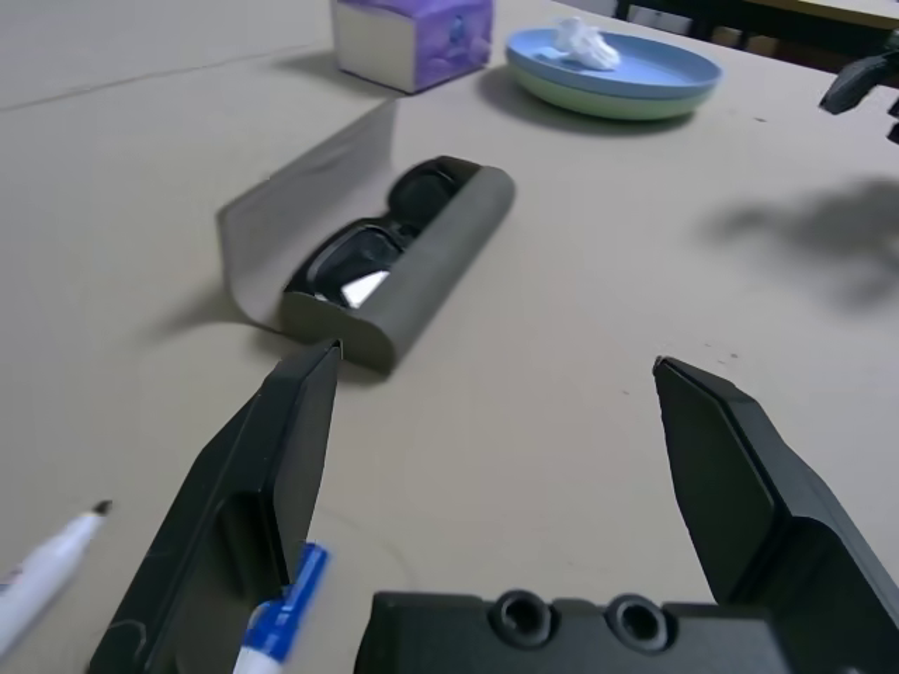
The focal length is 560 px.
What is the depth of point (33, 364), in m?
0.255
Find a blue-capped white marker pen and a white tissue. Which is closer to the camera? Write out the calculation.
Blue-capped white marker pen: pixel (270, 635), depth ≈ 17.5 cm
White tissue: pixel (579, 41), depth ≈ 54.6 cm
Compare the depths: 17.5 < 54.6
Closer: blue-capped white marker pen
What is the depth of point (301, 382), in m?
0.100
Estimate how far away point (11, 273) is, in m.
0.296
